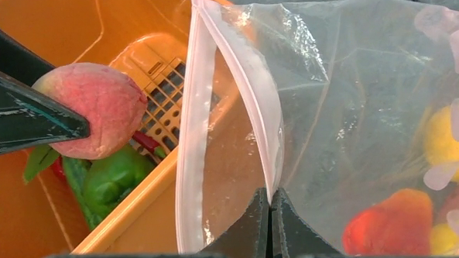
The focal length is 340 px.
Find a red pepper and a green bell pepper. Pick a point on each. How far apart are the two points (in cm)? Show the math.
Red pepper: at (147, 142), depth ≈ 40.5 cm
Green bell pepper: at (118, 171), depth ≈ 32.5 cm
Difference across the image ≈ 3.2 cm
Depth difference = 40.5 − 32.5 = 8.0 cm
Total distance = √(difference across the image² + depth difference²) = √(3.2² + 8.0²) = 8.6 cm
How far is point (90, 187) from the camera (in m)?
0.327
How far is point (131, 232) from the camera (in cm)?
20.6
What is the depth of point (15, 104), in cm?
19.4
